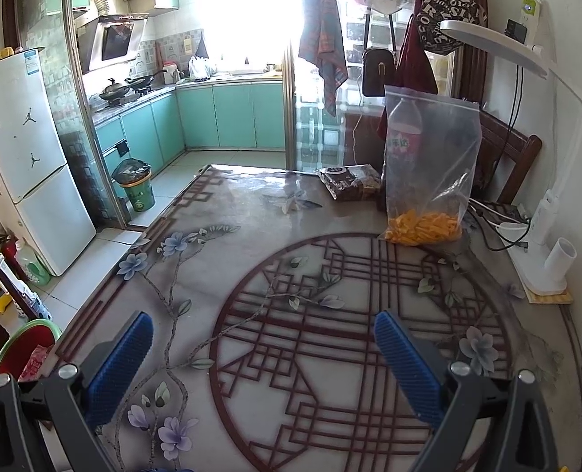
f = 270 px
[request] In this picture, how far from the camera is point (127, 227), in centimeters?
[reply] 173.5 centimeters
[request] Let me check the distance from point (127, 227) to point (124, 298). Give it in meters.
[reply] 1.661 meters
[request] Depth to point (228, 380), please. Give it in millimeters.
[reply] 280 millimeters
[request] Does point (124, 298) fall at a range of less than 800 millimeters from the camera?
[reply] yes
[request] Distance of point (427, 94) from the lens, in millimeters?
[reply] 377 millimeters
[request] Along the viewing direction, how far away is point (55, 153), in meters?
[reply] 1.160 meters
